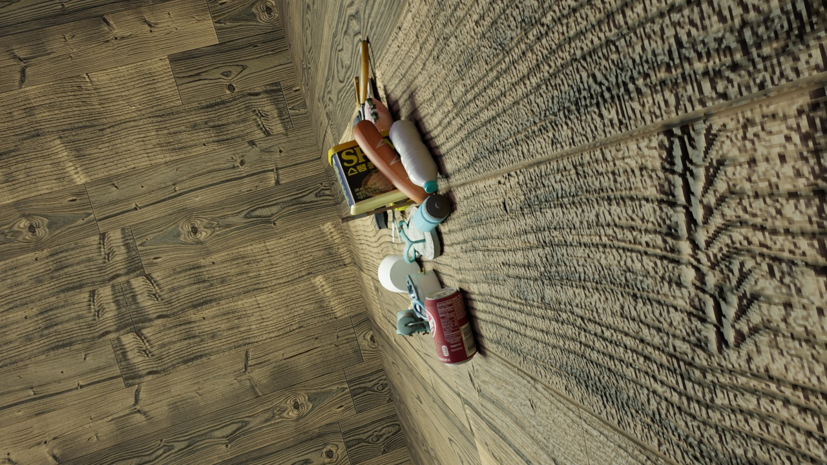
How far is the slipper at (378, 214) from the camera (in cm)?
125.6
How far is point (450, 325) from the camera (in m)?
0.92
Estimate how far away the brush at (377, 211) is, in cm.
102.0
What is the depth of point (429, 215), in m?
0.88
